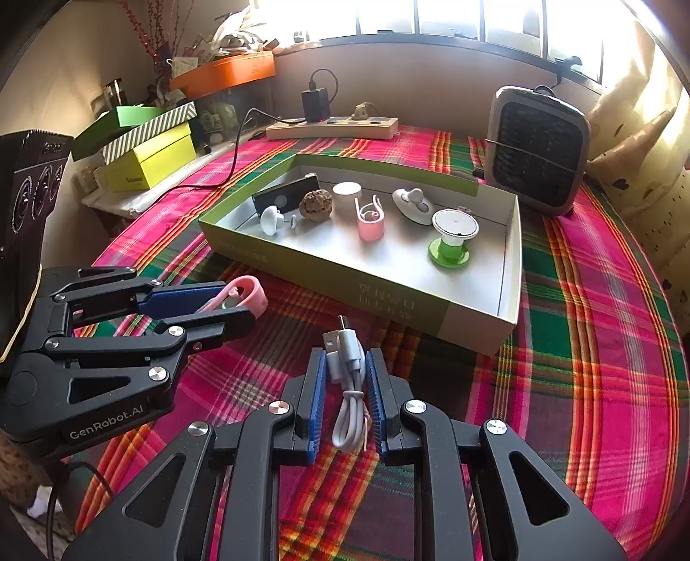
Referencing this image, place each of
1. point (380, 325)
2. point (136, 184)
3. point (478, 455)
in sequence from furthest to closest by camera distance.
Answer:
point (136, 184)
point (380, 325)
point (478, 455)

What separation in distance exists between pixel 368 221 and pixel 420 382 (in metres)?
0.123

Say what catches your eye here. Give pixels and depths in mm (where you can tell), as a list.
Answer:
- box (388,298): 141 mm
- coiled white USB cable (347,380)

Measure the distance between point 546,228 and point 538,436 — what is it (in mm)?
213

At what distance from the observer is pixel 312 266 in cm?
15.7

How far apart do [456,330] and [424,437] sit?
0.267ft

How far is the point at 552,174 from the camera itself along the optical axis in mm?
190

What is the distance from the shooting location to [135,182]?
39.9cm

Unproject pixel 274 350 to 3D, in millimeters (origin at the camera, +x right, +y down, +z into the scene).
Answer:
(-41, 37, 154)

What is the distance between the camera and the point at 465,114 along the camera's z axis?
0.427 metres

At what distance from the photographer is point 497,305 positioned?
6.15 inches

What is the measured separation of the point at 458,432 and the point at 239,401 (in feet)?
0.379

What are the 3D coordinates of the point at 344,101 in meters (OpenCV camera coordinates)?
(0.005, -0.449, 0.520)

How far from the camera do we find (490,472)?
0.051 m

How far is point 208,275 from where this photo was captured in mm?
204

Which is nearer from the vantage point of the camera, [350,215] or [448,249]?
[448,249]

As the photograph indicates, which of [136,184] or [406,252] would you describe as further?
[136,184]

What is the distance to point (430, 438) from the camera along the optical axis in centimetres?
6.3
